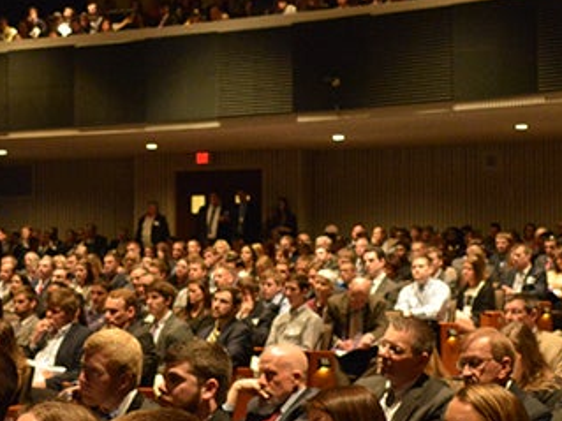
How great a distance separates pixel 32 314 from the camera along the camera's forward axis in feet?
33.9

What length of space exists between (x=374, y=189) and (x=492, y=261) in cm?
506

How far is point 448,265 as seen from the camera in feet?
42.5

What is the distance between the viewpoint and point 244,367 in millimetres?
8903

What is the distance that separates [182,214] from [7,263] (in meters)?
6.02

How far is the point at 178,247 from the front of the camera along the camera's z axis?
15.2 meters

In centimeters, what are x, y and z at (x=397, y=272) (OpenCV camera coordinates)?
(112, 60, 1250)

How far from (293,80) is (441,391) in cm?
934

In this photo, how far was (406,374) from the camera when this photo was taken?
5194 millimetres

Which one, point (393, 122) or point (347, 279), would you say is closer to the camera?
point (347, 279)

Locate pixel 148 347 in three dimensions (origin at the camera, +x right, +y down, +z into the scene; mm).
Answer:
(-821, 856, 8058)

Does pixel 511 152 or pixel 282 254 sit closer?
pixel 282 254

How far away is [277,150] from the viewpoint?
1824 cm

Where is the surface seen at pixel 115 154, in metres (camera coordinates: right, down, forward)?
(-2.41, -0.81, 19.08)

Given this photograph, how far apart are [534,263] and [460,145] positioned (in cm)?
522

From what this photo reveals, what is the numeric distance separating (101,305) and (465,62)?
15.6 ft

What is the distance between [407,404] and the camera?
508 centimetres

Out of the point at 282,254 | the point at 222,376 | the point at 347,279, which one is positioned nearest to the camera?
the point at 222,376

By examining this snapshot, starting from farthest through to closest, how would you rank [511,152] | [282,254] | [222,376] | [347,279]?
[511,152] > [282,254] > [347,279] > [222,376]

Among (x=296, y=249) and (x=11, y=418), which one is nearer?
(x=11, y=418)

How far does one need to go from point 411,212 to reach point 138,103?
14.5 feet

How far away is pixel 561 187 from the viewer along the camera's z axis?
1666cm

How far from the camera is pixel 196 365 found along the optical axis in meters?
4.45
